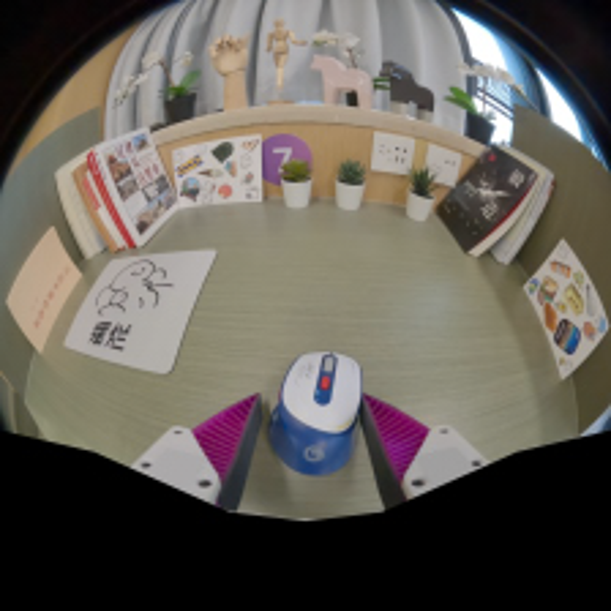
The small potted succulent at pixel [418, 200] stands 10 cm high.
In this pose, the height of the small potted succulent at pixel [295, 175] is 9 cm.
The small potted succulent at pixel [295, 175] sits 41 cm from the camera.
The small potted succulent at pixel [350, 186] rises 9 cm from the tabletop.
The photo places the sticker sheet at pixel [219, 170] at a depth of 42 cm.
